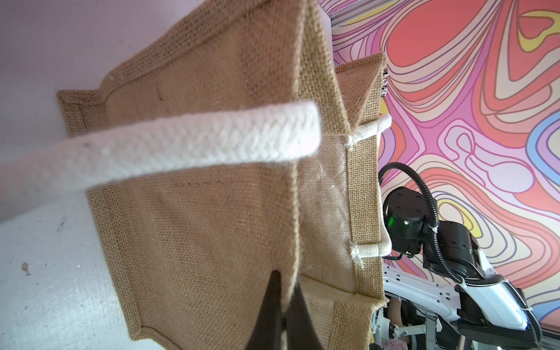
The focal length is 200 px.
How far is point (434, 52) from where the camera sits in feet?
2.038

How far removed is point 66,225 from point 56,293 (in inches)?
2.20

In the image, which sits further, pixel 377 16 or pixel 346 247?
pixel 377 16

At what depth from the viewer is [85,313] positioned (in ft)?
0.619

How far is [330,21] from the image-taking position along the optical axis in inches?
30.03

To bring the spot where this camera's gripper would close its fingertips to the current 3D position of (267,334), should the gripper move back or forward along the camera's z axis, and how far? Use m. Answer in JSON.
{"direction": "back", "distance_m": 0.035}

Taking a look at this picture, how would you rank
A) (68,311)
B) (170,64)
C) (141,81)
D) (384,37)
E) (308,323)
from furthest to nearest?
(384,37)
(68,311)
(141,81)
(170,64)
(308,323)

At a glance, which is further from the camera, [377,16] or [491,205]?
[377,16]

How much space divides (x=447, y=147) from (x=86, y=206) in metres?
0.863

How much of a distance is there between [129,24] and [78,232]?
0.209m

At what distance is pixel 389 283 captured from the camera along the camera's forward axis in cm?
46.8

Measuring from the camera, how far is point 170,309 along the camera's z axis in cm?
16.7

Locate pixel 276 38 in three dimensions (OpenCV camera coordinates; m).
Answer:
(-0.001, -0.040, 0.062)

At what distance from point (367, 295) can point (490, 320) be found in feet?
1.240

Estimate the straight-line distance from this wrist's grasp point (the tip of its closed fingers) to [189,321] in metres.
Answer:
0.103

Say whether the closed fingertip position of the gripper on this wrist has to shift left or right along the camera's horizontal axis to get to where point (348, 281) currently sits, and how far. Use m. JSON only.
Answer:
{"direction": "right", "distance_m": 0.069}

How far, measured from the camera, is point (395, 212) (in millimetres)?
329

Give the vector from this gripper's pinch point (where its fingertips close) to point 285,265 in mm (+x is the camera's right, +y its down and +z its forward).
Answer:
(2, -16, -17)

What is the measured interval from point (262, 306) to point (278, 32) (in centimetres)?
8.9

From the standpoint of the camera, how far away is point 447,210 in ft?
2.155

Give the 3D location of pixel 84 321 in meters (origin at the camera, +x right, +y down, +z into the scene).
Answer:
(-0.188, 0.134, 0.188)

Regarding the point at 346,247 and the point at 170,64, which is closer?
the point at 170,64

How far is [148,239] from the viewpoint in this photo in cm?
16.6

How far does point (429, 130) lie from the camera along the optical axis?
65.4 centimetres

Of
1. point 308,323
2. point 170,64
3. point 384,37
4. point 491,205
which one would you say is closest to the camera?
point 308,323

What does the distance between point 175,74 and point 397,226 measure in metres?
0.366

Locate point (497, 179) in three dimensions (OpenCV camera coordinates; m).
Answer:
(0.651, 0.017, 0.583)
